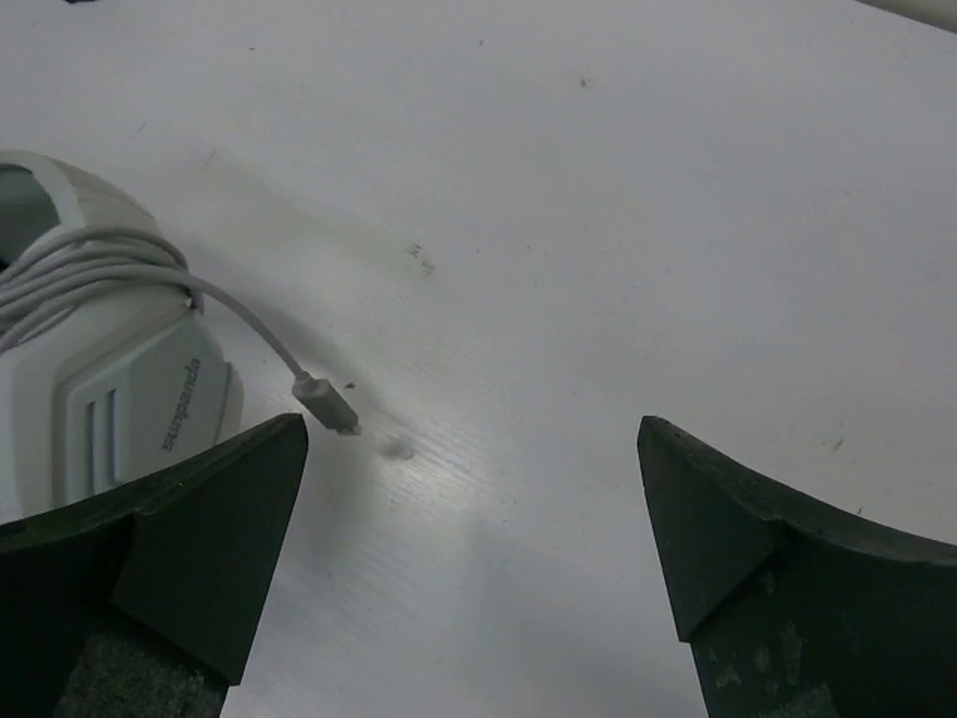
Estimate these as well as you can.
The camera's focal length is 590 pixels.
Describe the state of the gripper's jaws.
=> open
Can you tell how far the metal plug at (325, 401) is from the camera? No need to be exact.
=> Its depth is about 31 cm.
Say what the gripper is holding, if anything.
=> nothing
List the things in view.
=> white plastic device, grey cable with connector, white surface, dark gripper fingers
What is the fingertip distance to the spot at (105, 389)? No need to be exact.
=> It measures 13 cm.
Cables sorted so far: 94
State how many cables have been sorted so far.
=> 94 cables
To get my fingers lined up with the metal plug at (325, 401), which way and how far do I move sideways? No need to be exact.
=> 8 cm left, approximately.
